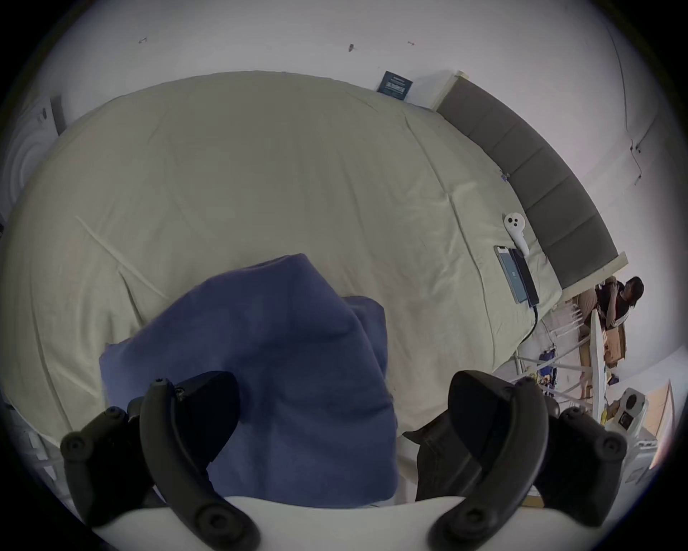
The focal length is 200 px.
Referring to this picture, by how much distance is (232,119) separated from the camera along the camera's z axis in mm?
258

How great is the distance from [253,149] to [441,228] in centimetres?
32.0

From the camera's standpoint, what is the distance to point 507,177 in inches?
24.61

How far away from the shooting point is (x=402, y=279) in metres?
0.239

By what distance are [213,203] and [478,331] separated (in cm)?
39.0

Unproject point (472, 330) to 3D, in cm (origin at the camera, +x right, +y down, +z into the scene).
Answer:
(18.6, 7.9, 25.3)

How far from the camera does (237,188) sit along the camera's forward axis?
20.7 centimetres

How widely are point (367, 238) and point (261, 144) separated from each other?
0.216 meters

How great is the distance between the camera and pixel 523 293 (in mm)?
356

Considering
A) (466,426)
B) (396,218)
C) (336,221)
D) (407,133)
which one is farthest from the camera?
(407,133)

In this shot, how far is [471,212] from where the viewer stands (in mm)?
381

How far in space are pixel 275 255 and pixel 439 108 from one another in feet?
4.473

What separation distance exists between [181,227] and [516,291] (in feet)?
1.927

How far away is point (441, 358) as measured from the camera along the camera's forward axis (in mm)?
218

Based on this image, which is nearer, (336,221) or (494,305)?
(336,221)

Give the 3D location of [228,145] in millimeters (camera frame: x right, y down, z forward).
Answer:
(-171, -193, 229)

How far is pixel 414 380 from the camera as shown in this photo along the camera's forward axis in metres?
0.196

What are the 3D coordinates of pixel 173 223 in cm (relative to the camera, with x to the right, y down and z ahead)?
(-18.2, -5.7, 16.3)

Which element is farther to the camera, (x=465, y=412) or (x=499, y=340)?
(x=499, y=340)

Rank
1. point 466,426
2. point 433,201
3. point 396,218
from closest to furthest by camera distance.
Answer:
point 466,426
point 396,218
point 433,201

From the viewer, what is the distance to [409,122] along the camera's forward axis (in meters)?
0.502

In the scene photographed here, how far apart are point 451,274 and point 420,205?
0.126 m

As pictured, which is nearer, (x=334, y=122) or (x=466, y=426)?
(x=466, y=426)
